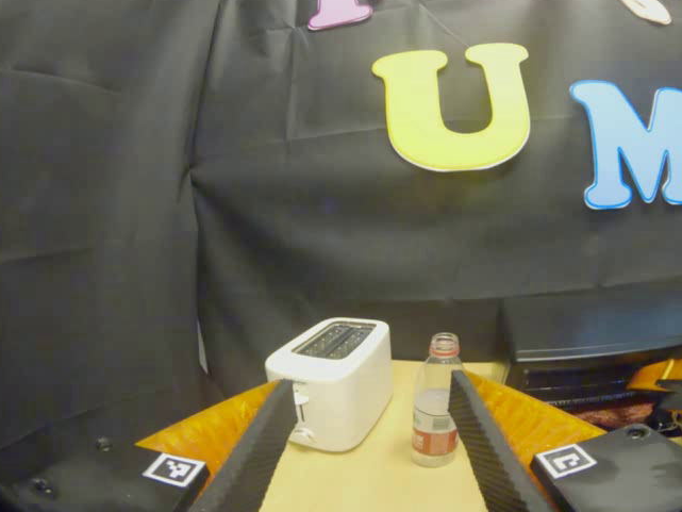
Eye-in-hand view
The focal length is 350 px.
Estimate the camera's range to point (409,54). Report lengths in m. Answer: About 0.638 metres from the camera.
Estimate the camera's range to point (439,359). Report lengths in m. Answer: About 0.350 metres from the camera.
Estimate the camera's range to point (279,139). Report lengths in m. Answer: About 0.747 metres from the camera.
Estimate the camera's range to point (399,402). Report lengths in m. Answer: About 0.567 metres from the camera.
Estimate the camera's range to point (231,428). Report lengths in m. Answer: About 0.104 metres from the camera.
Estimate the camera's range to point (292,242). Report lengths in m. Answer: About 0.769 metres from the camera.
